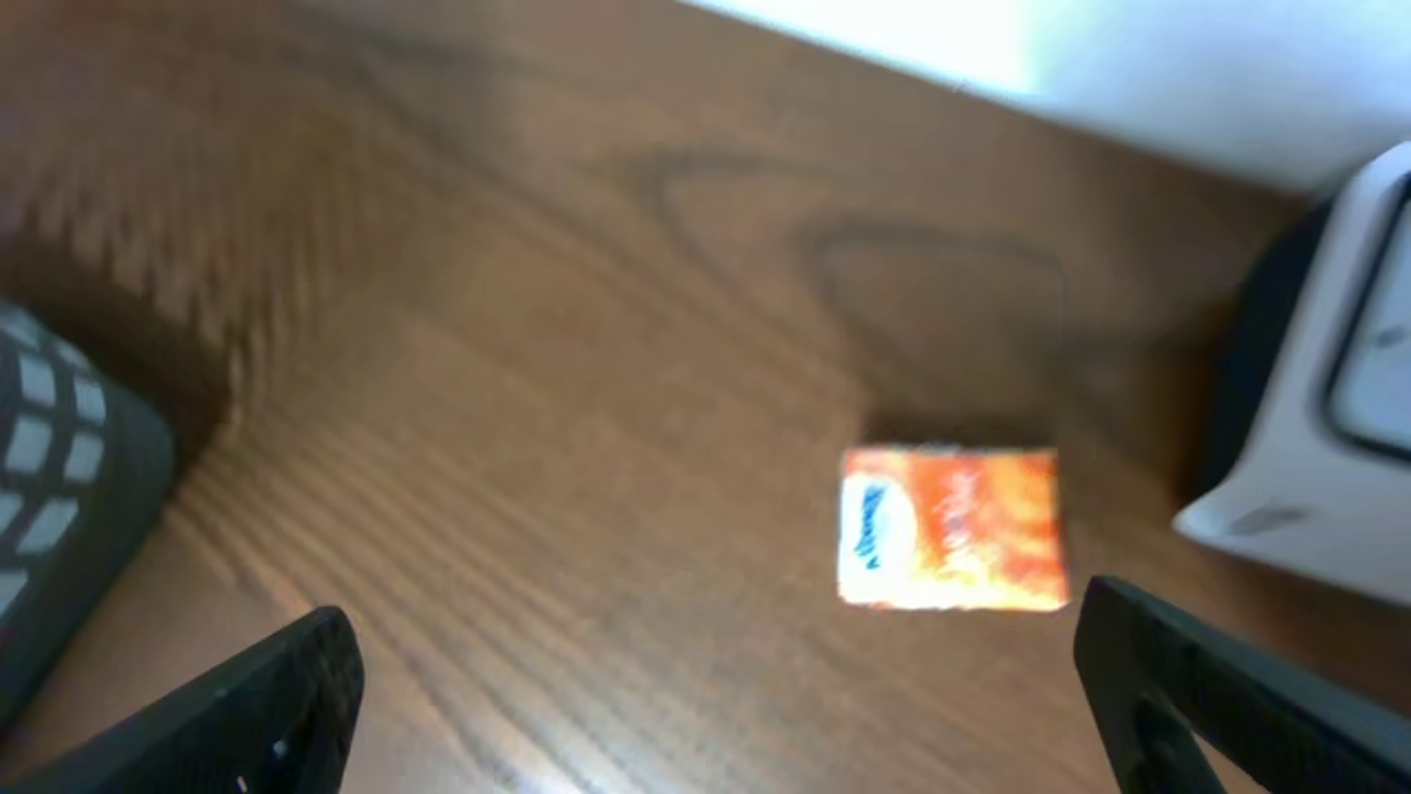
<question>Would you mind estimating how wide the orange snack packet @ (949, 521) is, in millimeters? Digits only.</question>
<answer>74</answer>
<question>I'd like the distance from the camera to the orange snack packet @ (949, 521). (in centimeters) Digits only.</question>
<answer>25.2</answer>
